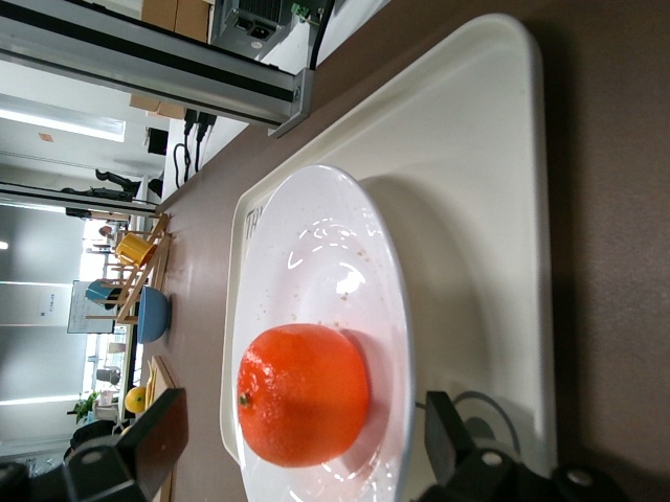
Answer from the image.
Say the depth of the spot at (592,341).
That's 12.5 cm.
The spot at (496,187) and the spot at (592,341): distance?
They're about 6.7 cm apart.
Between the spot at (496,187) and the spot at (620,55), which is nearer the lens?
That would be the spot at (620,55).
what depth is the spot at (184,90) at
31.4 cm or so.
